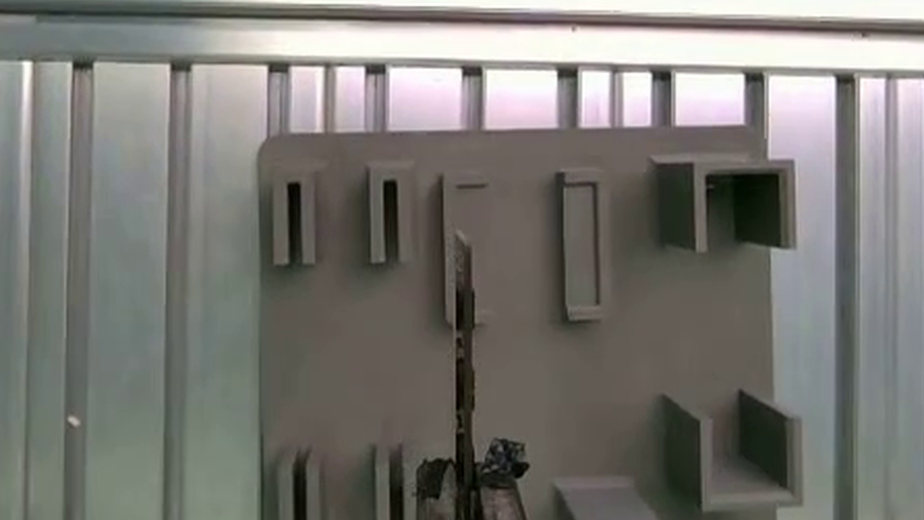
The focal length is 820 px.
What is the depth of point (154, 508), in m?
0.328
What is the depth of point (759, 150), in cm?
33.6
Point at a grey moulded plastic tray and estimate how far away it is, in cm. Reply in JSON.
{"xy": [624, 340], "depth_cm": 33.0}
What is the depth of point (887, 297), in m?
0.342
